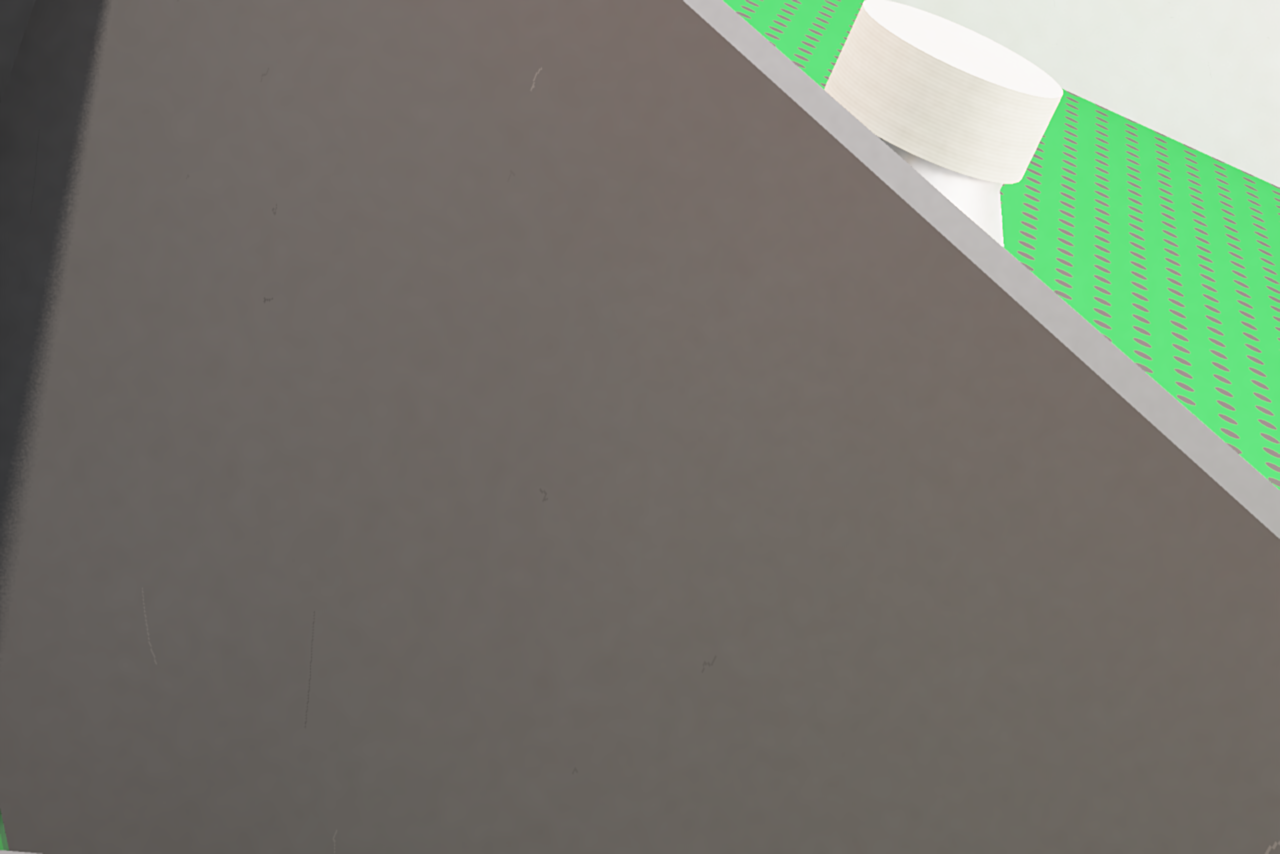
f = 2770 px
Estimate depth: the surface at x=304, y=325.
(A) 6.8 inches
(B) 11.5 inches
B
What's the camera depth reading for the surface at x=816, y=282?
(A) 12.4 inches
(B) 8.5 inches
B
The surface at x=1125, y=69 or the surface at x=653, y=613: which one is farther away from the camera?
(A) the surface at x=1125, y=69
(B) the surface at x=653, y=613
A
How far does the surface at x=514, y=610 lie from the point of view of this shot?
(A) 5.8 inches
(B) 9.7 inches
B
